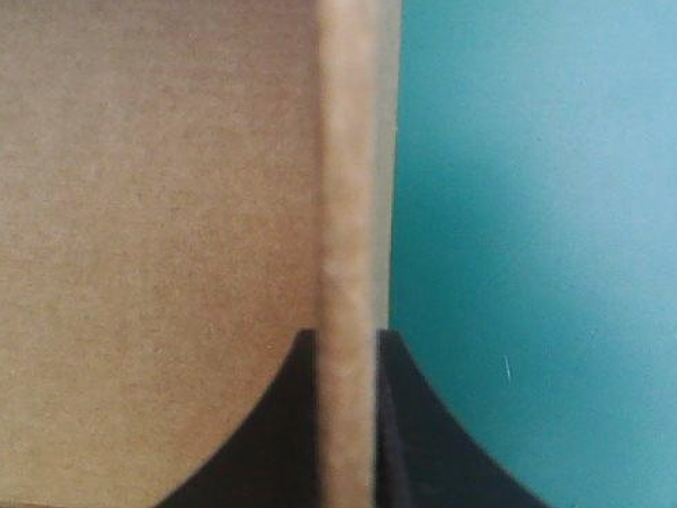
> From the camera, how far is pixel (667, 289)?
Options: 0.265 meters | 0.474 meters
0.265 meters
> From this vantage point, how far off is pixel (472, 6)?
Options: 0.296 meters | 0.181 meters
0.296 meters
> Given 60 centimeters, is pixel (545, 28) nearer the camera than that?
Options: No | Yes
Yes
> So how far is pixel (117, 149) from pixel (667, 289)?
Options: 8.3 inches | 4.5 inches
8.3 inches
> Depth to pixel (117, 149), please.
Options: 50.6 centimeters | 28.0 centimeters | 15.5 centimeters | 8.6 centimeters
15.5 centimeters
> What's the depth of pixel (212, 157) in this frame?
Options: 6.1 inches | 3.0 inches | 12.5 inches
6.1 inches
